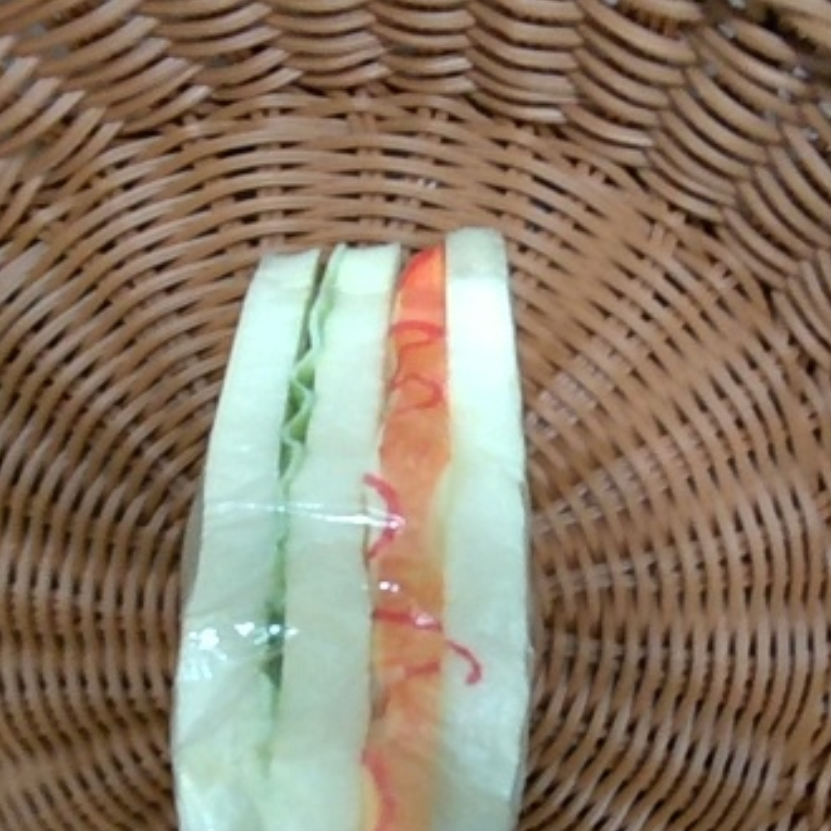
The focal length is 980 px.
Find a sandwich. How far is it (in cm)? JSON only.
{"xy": [353, 676], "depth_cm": 12.7}
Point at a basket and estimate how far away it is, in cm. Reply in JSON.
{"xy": [822, 424], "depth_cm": 20.5}
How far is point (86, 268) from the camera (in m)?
0.205
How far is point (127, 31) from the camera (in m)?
0.177
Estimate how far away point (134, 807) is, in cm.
22.5
